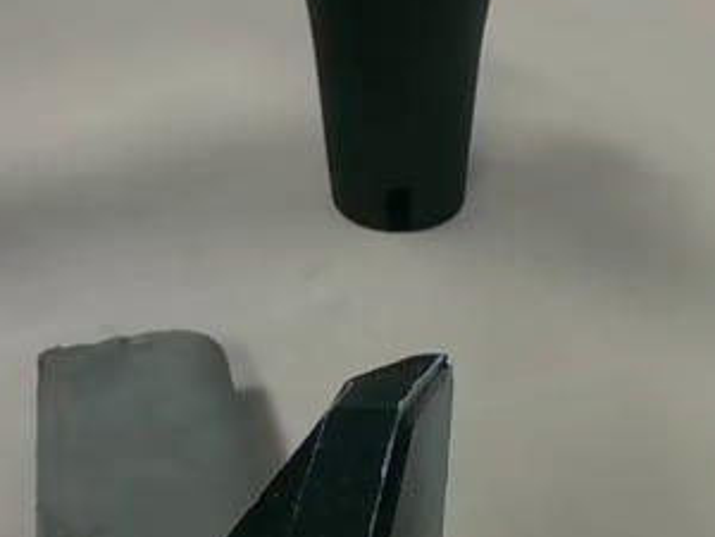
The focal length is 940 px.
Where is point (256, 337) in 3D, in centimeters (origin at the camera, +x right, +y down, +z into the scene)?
(-3.5, 2.5, 34.5)

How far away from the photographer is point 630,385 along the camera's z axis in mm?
320

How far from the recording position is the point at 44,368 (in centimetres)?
29.2

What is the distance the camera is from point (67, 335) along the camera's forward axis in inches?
13.76

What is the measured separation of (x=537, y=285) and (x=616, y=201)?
8.1 cm

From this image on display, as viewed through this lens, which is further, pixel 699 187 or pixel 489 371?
pixel 699 187

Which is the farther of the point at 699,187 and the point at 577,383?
the point at 699,187

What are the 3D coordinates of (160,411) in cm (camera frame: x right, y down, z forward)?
(-5.4, 4.0, 27.4)

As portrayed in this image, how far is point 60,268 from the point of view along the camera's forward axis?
38.3 centimetres

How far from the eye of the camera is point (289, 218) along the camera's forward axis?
1.354ft

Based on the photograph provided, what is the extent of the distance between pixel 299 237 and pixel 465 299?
0.079 m

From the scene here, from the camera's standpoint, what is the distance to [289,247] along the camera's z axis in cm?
39.4

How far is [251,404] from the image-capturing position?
31.7 centimetres

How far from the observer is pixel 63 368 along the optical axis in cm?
29.1

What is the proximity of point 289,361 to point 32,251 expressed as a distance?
0.414ft

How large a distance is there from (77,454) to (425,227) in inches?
7.34

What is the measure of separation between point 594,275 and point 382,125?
0.344ft

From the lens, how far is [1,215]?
1.368 ft

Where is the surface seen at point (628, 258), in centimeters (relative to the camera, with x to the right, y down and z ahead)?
(11.4, -0.4, 38.7)
